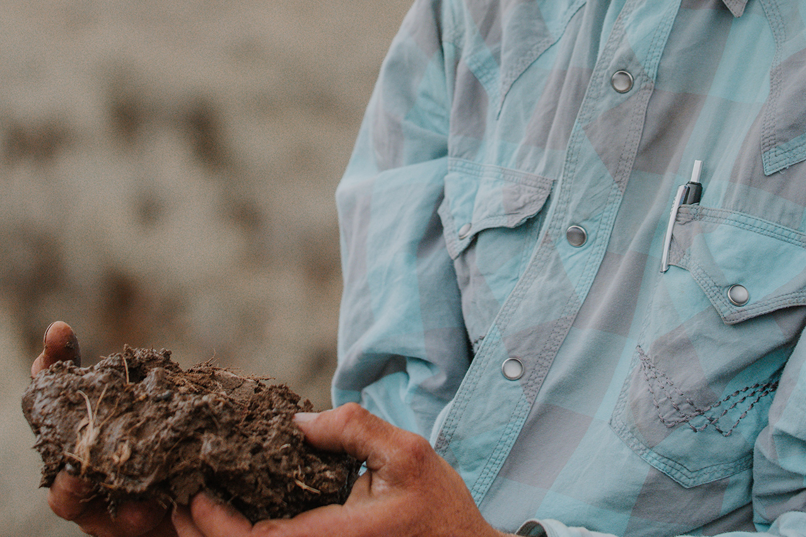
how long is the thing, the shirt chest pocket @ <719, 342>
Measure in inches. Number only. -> 5.6
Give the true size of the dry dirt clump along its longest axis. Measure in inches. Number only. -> 6.4
